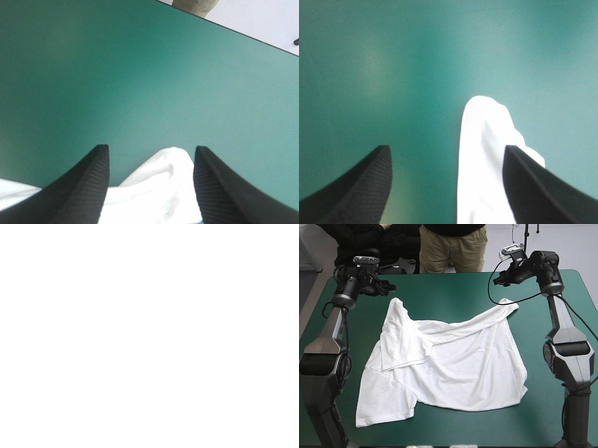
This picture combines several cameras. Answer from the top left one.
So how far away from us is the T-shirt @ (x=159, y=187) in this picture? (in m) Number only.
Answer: 0.270
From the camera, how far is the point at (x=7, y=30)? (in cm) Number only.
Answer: 33.2
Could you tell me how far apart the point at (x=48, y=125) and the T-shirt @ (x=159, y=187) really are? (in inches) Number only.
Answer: 6.1
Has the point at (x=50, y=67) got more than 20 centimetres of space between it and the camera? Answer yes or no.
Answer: Yes.
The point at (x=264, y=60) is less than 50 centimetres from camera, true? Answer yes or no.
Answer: Yes.
